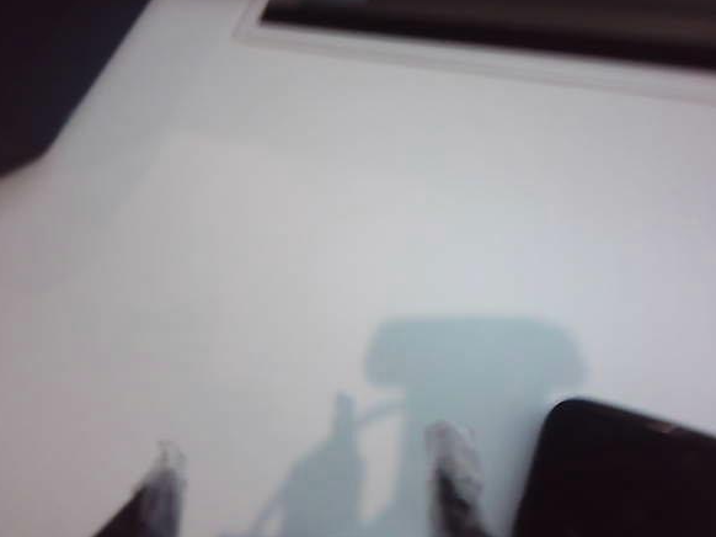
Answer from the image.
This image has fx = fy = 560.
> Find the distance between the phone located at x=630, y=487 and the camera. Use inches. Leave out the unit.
7.6
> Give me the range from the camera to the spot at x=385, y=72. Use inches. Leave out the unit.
12.4
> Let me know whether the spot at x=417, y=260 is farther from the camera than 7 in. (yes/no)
yes
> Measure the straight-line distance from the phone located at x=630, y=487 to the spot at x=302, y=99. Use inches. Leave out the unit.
9.8
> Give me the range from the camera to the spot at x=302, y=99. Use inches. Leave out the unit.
12.7
